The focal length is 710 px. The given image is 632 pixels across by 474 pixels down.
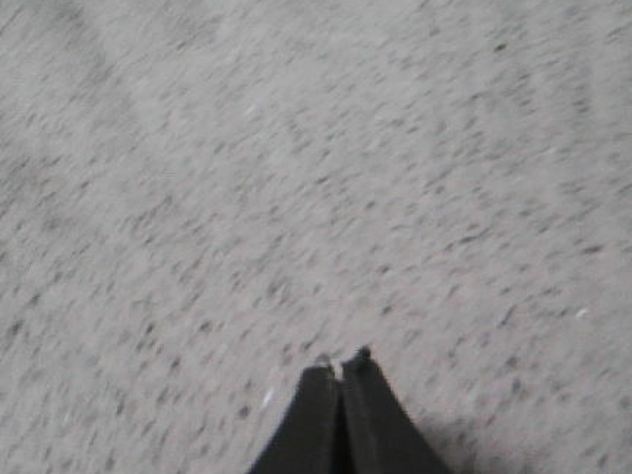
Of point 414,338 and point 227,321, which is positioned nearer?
point 414,338

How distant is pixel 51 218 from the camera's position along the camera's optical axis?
23.1cm

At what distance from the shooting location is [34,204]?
0.241 m

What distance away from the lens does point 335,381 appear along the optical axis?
10.6 cm

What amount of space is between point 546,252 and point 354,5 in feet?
0.495

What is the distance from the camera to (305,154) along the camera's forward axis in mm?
217

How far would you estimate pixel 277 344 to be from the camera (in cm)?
16.7

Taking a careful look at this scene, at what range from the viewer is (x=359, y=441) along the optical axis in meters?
0.089

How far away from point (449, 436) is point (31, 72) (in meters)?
0.257

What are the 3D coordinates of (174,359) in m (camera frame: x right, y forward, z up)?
(-0.034, 0.173, -0.029)

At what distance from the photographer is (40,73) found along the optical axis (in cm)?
31.3

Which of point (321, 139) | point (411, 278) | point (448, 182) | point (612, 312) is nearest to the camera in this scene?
point (612, 312)

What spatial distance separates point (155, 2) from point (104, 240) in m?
0.162

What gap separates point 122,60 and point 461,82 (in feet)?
0.494

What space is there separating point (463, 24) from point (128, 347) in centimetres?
15.2

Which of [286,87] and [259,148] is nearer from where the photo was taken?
[259,148]

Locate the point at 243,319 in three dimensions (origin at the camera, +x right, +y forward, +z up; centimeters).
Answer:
(-1.8, 17.6, -2.0)

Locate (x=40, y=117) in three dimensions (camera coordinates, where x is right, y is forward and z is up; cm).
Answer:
(-10.7, 28.3, 4.6)

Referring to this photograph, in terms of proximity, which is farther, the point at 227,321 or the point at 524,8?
the point at 524,8

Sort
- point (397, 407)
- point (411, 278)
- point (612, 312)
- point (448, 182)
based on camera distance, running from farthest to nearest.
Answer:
point (448, 182) > point (411, 278) > point (612, 312) > point (397, 407)

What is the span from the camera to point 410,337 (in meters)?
0.157

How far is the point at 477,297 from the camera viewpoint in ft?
0.522

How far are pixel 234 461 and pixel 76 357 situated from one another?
0.058 meters
